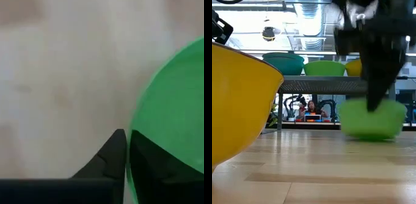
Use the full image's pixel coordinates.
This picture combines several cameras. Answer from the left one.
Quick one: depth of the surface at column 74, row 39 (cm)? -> 15.5
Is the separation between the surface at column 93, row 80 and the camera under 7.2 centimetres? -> No.
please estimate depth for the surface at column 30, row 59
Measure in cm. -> 16.1
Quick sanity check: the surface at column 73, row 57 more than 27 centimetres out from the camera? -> No.
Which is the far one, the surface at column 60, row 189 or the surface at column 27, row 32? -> surface at column 27, row 32
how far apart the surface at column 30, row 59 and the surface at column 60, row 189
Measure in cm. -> 14.5
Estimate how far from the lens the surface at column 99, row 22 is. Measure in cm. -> 15.2
